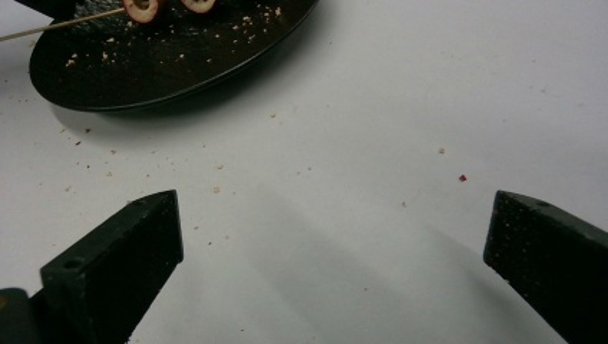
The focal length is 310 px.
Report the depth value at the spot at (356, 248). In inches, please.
It's 4.7 inches away.
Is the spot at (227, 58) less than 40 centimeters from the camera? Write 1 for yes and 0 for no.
1
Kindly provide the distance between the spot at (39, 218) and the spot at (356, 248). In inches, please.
Just about 6.3 inches.
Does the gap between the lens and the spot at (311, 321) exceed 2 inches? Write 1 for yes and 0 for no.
1
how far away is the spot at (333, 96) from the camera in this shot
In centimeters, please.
Somewhere near 16.6 centimeters.
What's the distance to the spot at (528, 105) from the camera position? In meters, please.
About 0.140 meters from the camera.
